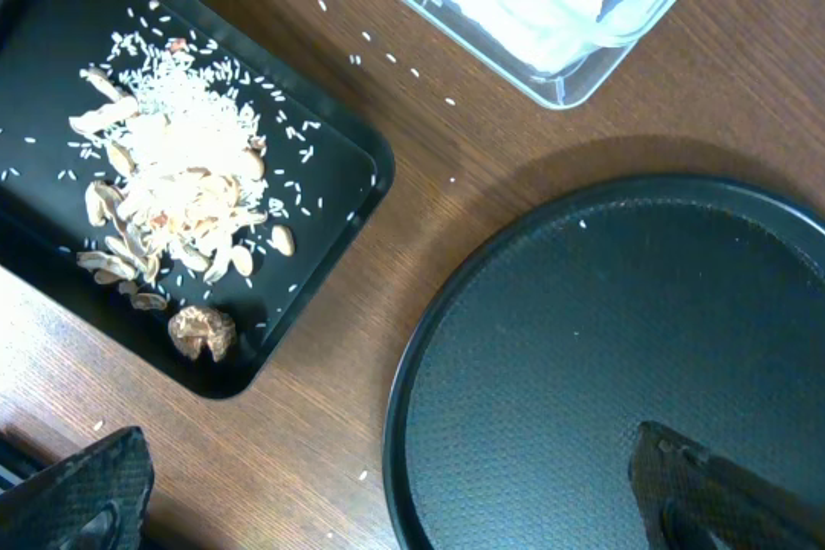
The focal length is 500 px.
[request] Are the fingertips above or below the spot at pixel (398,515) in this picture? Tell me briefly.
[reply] In the picture, the fingertips are above the spot at pixel (398,515).
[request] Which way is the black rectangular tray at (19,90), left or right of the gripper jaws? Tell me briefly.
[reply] I'm going with left.
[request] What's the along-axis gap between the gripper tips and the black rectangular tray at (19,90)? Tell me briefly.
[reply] It's 10.0 inches.
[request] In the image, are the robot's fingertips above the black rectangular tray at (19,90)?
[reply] No.
